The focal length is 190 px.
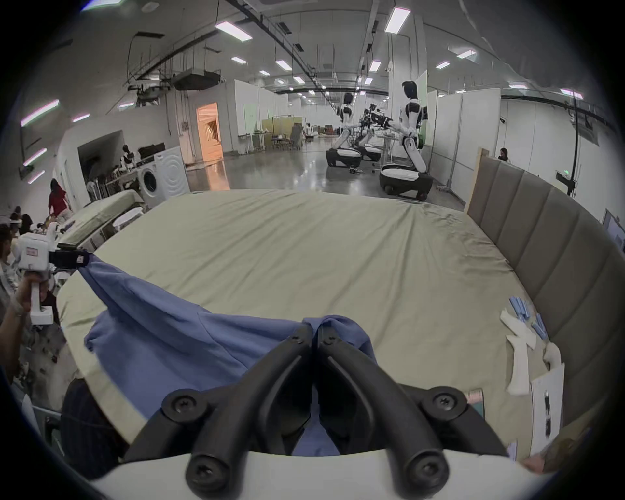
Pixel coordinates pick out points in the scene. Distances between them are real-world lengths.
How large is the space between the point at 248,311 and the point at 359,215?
0.53 meters

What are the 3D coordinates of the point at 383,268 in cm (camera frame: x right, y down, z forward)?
(18.4, 4.7, 45.3)

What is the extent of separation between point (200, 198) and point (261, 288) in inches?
35.61

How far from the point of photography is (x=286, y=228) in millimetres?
629

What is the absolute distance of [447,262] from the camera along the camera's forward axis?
0.46m

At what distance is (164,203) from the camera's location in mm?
1014

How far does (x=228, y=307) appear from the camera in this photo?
0.36 meters

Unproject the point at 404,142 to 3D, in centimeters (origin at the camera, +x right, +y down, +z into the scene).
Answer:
(120.2, -140.4, 196.5)

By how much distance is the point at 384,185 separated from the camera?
2.24 meters

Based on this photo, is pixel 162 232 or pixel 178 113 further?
pixel 178 113

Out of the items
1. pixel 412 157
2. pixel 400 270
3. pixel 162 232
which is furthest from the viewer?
pixel 412 157

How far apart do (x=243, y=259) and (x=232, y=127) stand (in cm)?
752.1

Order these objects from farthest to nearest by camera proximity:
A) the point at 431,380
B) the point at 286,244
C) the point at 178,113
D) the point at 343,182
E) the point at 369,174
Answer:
the point at 178,113 > the point at 369,174 > the point at 343,182 > the point at 286,244 > the point at 431,380

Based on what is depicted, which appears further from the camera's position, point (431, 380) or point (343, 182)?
point (343, 182)

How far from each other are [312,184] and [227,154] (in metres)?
5.62

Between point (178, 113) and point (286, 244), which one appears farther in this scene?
point (178, 113)

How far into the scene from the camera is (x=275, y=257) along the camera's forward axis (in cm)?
50.2

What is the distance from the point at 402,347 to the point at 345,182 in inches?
108.46

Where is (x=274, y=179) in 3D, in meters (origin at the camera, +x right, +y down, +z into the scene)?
(-0.677, -1.261, 3.091)

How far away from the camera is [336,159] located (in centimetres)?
346.5

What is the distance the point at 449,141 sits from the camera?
6.972 ft

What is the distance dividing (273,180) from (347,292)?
3067 mm

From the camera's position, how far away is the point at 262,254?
0.51 metres
